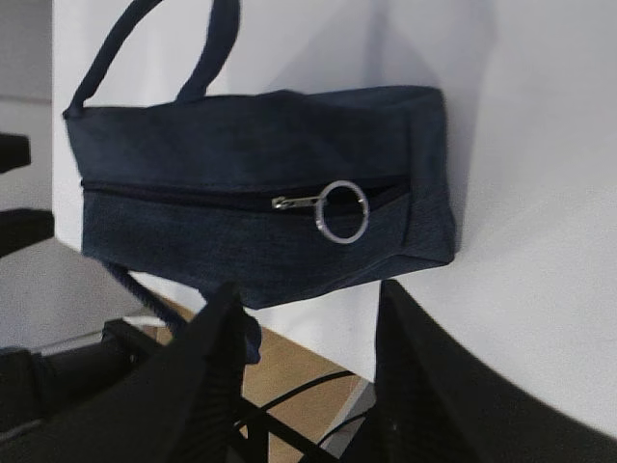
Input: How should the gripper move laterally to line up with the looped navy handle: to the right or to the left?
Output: Left
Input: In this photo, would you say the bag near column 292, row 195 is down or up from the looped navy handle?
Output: Down
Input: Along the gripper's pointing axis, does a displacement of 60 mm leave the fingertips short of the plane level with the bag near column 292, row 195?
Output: Yes
